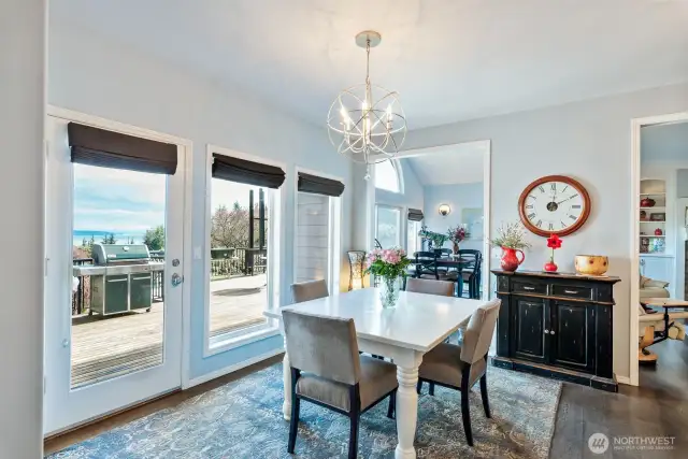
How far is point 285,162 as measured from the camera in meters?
4.00

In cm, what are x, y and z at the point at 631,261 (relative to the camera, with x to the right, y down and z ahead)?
(266, 30, 335)

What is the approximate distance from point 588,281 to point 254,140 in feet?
11.2

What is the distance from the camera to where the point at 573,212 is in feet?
11.9

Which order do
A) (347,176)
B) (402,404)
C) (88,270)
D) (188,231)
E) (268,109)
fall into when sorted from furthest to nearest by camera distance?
(347,176)
(268,109)
(188,231)
(88,270)
(402,404)

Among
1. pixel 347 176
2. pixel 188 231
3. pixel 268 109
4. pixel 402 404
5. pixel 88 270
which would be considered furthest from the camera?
pixel 347 176

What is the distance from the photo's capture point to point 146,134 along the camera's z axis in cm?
277

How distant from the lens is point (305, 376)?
220cm

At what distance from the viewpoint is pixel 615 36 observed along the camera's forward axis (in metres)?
2.41

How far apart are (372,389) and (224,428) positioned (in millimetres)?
1131

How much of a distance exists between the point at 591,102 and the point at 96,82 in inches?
167

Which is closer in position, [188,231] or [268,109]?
[188,231]

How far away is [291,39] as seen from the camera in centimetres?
249

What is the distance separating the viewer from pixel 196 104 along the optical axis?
123 inches

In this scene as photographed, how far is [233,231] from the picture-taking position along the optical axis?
3.60m

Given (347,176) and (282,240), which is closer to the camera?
(282,240)

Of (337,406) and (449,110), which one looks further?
(449,110)

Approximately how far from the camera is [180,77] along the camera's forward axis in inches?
118

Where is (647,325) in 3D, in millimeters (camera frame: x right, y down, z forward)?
(3099, 976, 3695)

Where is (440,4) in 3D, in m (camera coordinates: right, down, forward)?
(0.56, -1.30, 2.09)

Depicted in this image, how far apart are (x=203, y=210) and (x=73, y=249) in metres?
1.01

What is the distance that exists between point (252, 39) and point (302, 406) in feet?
8.87

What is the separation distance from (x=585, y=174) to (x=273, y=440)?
11.9 ft
